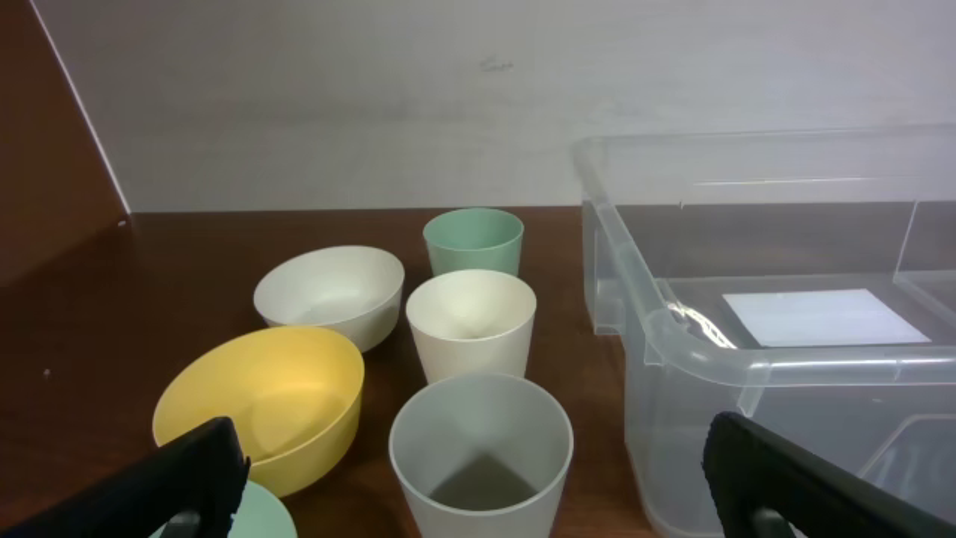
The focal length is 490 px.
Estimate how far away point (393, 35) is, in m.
0.547
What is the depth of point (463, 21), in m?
0.534
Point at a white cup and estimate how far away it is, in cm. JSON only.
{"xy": [469, 308], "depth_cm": 33.1}
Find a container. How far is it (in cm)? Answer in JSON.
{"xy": [755, 230], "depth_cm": 42.0}
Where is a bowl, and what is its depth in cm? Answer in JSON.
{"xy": [277, 380], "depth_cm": 34.2}
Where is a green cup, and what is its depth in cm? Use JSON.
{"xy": [472, 236], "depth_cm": 41.0}
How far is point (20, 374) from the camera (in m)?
0.389
